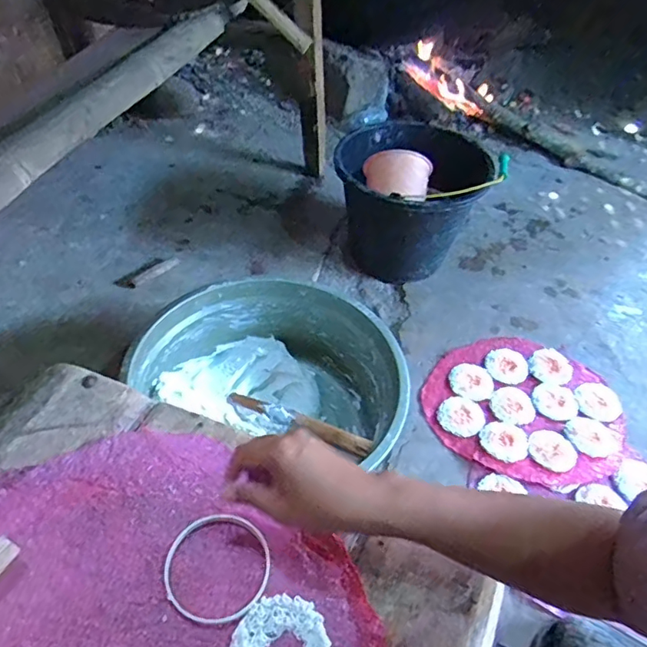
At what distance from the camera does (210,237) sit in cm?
127.7

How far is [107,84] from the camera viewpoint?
100.8cm

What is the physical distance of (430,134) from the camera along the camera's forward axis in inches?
47.35

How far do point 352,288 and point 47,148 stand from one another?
2.104 feet

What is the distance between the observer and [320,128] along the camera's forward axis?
1.32m

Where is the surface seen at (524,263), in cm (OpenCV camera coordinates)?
(47.5, -14.2, 126.7)

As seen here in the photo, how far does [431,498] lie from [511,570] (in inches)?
3.31

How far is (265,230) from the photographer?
1255 millimetres

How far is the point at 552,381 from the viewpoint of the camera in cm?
102.9

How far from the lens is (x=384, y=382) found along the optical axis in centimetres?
86.5

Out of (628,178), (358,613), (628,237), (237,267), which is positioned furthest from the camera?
(628,178)

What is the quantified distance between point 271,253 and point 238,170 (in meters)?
0.37

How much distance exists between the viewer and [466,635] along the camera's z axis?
45.4cm

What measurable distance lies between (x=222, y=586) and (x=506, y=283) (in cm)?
96.1

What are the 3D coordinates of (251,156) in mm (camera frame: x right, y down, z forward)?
(-202, -470, 1526)

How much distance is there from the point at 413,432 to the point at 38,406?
1.994 feet

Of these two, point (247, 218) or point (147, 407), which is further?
point (247, 218)

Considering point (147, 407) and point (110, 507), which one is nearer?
point (110, 507)

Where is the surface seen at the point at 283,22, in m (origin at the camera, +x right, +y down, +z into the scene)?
(-0.084, -0.642, 1.161)

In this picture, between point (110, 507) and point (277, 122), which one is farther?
point (277, 122)

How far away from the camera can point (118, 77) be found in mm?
1021

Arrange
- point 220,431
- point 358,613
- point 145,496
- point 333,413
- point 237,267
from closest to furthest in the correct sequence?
point 358,613 → point 145,496 → point 220,431 → point 333,413 → point 237,267

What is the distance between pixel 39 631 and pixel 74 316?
75.1cm
